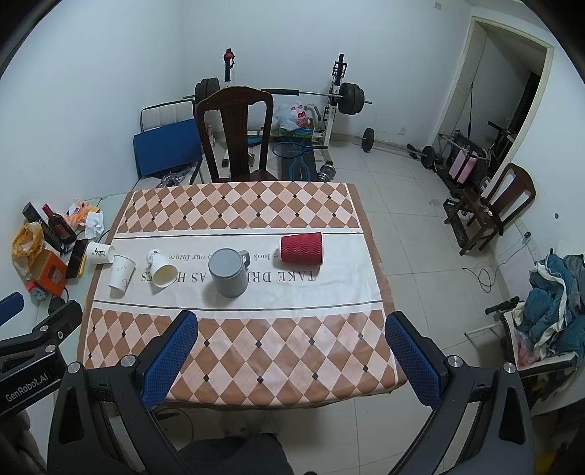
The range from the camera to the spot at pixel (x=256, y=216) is 62.6 centimeters.
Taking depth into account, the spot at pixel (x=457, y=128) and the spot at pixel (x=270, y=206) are 277.8 centimeters apart.
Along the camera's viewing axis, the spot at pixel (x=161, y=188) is 67.3 centimeters out.
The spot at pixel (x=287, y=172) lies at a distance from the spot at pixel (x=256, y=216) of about 110.2 centimeters.
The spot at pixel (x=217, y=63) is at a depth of 140.7 centimeters.
